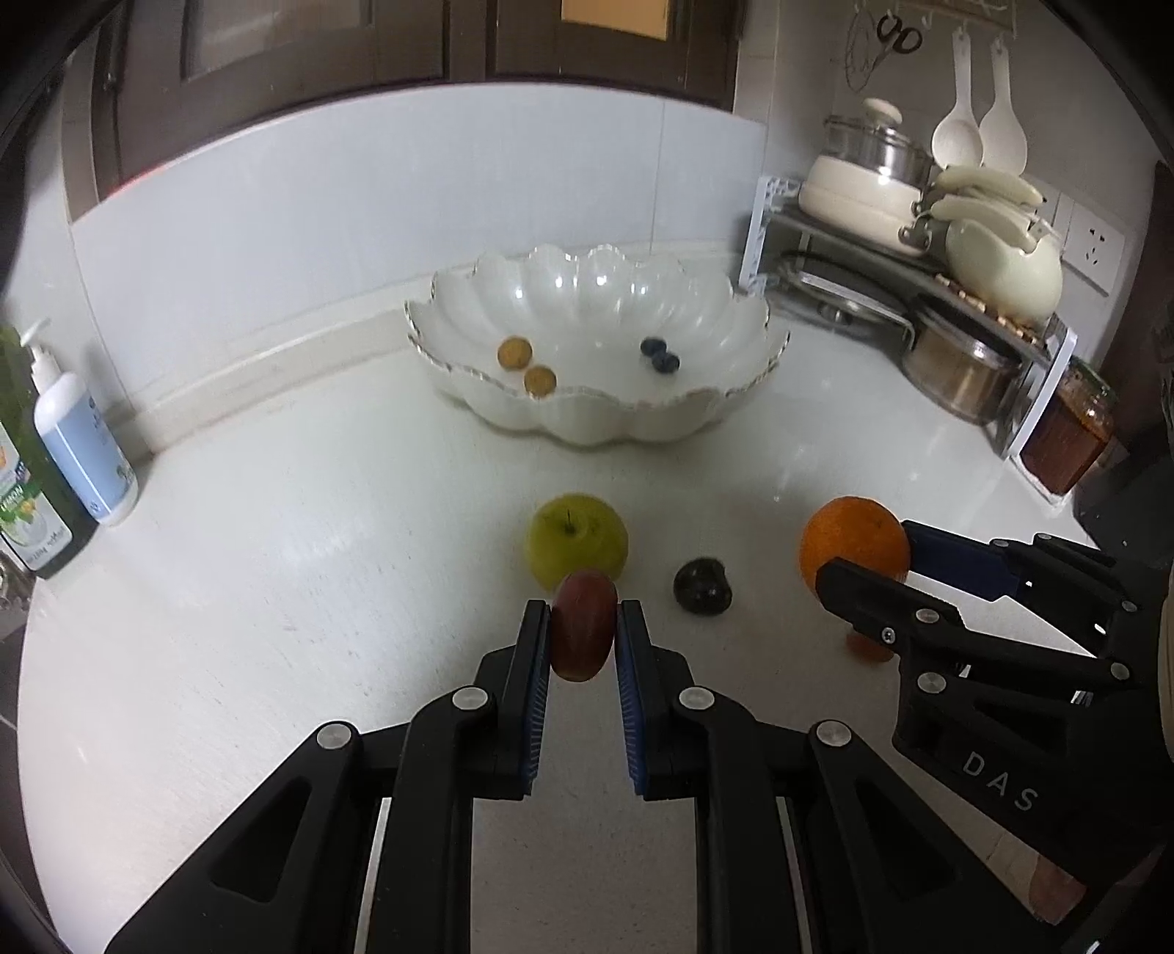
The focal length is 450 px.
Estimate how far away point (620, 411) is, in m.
0.23
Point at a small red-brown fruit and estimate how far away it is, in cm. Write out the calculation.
Position in the image: (582, 624)
Opposite edges: (578, 682), (587, 569)
Size in the image = √((587 − 578)² + (682 − 569)²) = 113 px
Physical size ≈ 3.1 cm
Distance = focal length × physical size / size in the image = 450 × 3.1 / 113 = 12.3 cm
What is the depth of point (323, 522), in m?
0.24
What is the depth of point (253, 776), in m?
0.14
